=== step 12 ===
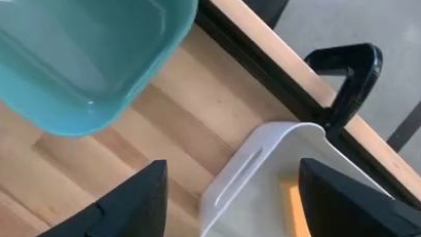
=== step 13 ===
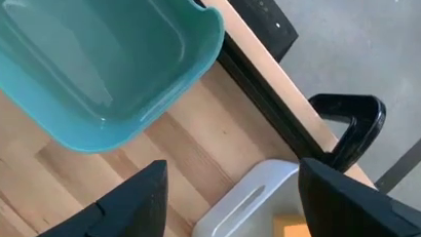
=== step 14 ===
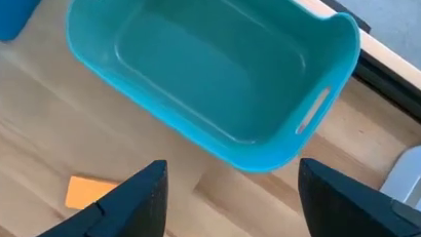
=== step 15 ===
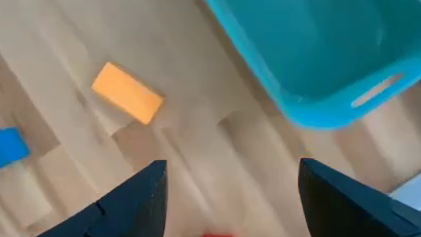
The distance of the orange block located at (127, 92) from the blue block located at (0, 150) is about 12cm.
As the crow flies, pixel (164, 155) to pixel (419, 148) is 25cm.
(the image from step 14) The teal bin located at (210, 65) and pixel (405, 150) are 21cm apart.
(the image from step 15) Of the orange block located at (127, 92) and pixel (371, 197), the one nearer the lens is pixel (371, 197).
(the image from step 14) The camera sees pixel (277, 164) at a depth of 25cm.
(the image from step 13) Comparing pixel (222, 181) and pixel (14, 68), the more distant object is pixel (222, 181).
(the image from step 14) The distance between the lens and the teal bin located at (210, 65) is 33cm.
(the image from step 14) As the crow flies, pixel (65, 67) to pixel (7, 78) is 6cm.
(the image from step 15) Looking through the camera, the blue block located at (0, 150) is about 29cm away.
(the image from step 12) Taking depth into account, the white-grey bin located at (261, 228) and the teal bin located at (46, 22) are 29cm apart.
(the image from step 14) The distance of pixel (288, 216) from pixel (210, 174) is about 9cm.
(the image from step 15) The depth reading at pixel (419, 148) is 32cm.
